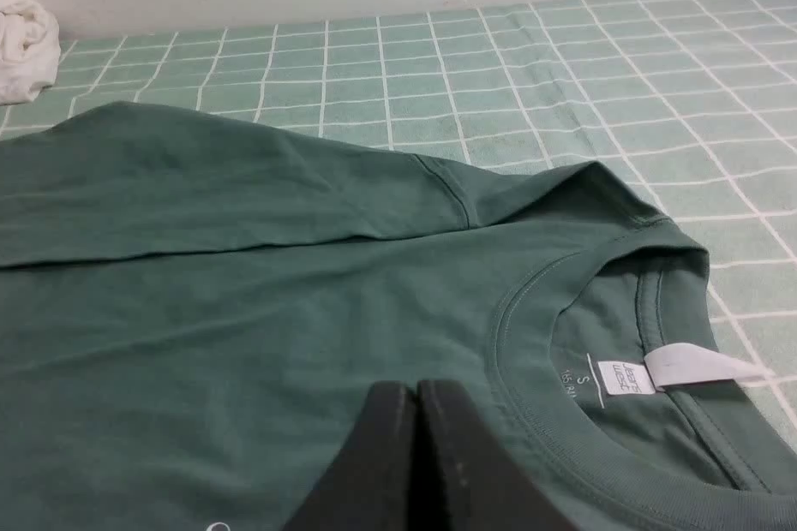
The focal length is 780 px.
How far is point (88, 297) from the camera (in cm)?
39.5
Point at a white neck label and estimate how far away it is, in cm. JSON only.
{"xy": [626, 378], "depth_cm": 31.8}
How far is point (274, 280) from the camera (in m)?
0.397
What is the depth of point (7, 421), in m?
0.327
